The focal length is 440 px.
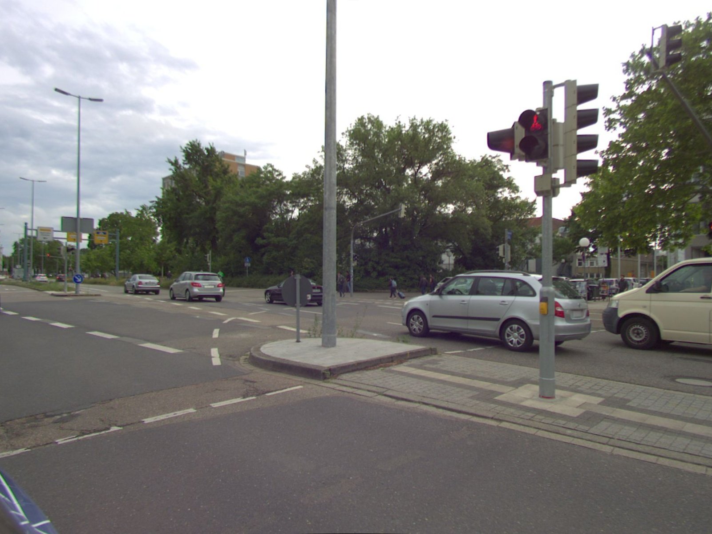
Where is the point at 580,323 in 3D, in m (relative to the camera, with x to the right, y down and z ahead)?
(3.81, 0.92, 7.52)

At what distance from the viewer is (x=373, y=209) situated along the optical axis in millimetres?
40414

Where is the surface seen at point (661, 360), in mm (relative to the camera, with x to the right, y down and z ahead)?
(5663, 1686, 8255)

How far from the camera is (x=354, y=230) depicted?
1576 inches

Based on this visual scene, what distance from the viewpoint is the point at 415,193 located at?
3767 cm

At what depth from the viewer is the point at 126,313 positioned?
16.2m

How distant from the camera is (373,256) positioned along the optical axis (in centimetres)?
3890

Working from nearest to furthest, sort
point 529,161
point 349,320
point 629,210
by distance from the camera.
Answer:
1. point 529,161
2. point 349,320
3. point 629,210

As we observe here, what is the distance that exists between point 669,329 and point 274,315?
39.1 ft

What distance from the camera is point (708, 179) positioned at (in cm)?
2002

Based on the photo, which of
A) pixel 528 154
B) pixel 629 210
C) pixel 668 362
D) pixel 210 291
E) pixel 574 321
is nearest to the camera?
pixel 528 154

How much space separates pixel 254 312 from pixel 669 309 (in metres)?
13.9

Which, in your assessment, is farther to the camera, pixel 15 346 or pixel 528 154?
pixel 15 346

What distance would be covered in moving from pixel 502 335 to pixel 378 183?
102ft

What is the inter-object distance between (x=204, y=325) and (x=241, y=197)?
32.5 meters

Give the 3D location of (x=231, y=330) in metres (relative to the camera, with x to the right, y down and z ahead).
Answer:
(-3.25, 1.61, 11.61)

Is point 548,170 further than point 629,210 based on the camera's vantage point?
No

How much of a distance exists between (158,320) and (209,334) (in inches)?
182

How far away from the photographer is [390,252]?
4129 centimetres

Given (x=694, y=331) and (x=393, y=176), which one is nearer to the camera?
(x=694, y=331)

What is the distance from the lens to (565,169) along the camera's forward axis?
516cm

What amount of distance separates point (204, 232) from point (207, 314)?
4576 centimetres

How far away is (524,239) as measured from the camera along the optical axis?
57.0 m
